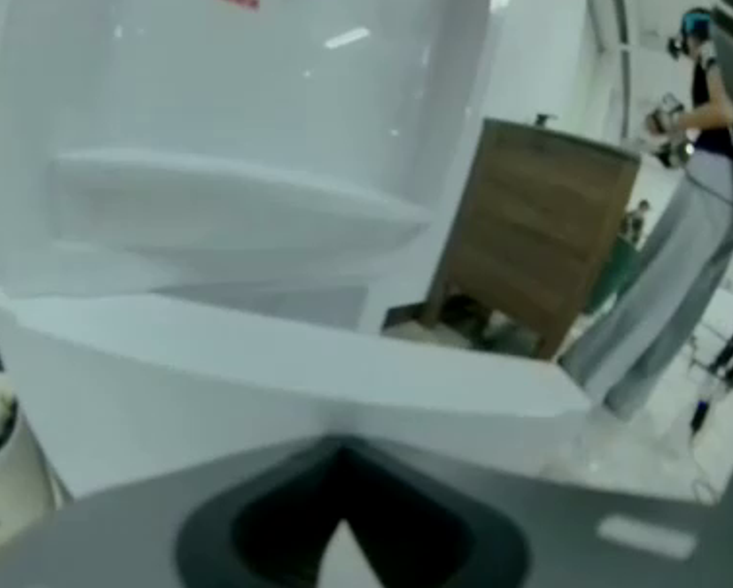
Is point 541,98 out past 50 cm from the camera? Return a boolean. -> True
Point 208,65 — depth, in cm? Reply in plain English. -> The camera sees point 208,65 at a depth of 11 cm.
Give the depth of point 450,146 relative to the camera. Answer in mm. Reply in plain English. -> In camera coordinates, point 450,146 has a depth of 216 mm.
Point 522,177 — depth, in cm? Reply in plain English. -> Point 522,177 is at a depth of 77 cm.
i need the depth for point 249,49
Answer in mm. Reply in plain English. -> From the lens, point 249,49 is about 114 mm away.
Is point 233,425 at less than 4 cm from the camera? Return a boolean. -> False
